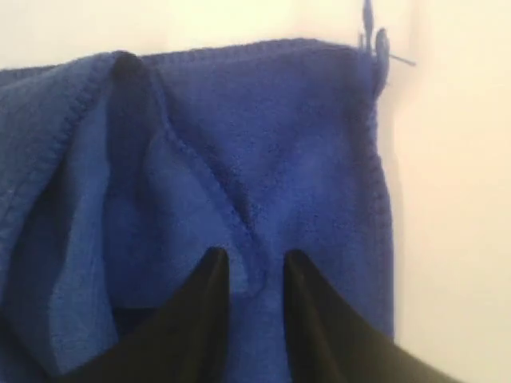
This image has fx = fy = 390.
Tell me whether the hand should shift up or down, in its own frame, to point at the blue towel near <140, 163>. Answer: up
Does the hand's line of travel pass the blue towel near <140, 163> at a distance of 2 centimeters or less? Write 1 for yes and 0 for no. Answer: 0
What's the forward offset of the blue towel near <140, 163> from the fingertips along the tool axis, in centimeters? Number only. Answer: 4.5
